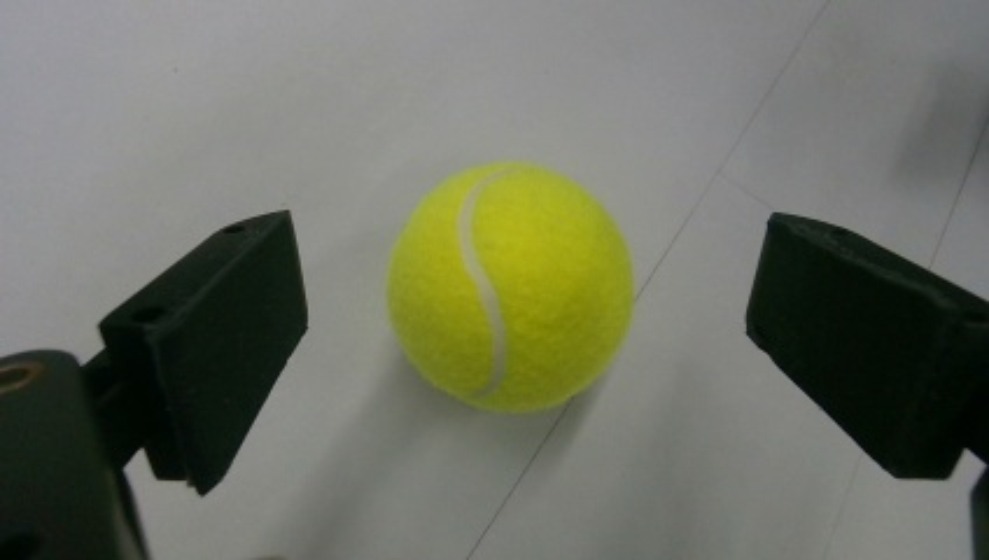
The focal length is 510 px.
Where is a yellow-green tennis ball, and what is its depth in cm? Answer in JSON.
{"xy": [509, 274], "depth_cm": 10.9}
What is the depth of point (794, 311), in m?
0.084
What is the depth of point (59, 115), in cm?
17.4
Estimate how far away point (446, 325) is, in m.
0.114
